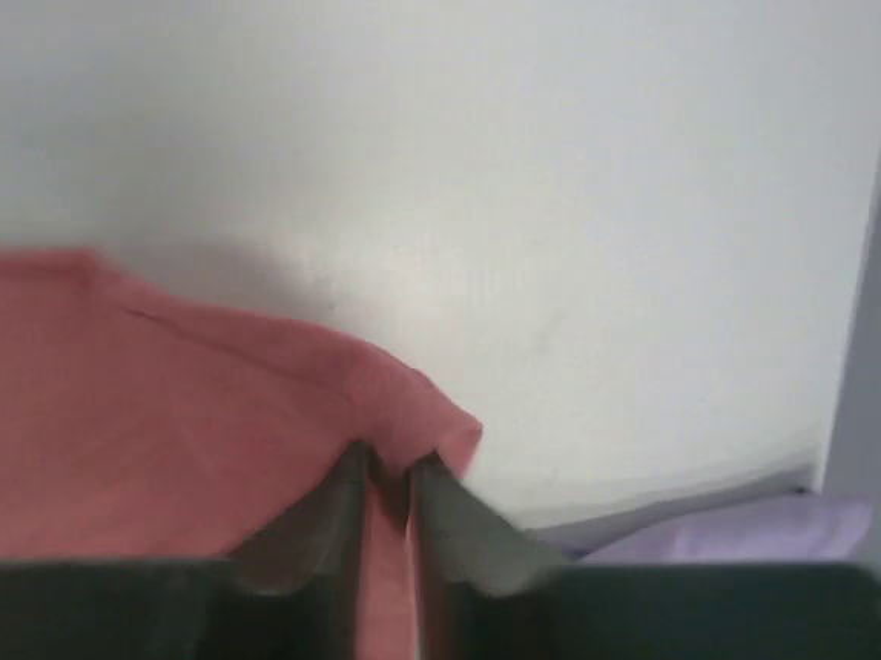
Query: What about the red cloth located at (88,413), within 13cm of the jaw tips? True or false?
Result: True.
